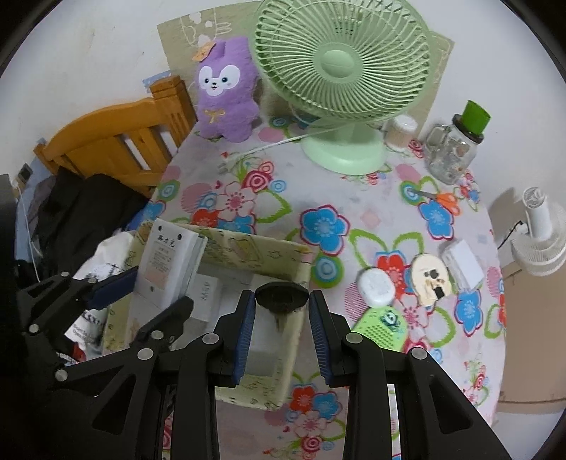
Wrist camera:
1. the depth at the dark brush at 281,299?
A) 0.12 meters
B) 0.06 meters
A
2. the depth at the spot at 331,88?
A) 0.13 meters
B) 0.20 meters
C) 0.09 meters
B
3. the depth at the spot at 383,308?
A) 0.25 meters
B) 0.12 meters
A
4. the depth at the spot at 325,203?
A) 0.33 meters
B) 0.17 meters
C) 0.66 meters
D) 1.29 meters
A
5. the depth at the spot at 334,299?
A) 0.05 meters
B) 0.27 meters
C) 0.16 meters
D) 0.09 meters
B
